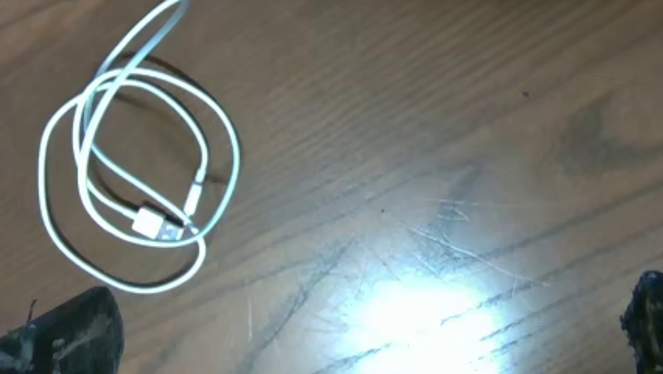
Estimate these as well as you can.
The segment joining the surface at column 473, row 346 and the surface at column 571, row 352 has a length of 0.054 metres.
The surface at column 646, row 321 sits 0.087 metres from the camera.
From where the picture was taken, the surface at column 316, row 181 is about 0.276 metres away.
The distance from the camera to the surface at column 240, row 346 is 0.298 metres.
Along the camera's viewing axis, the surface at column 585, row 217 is 0.263 metres out.
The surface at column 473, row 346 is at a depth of 0.283 metres.
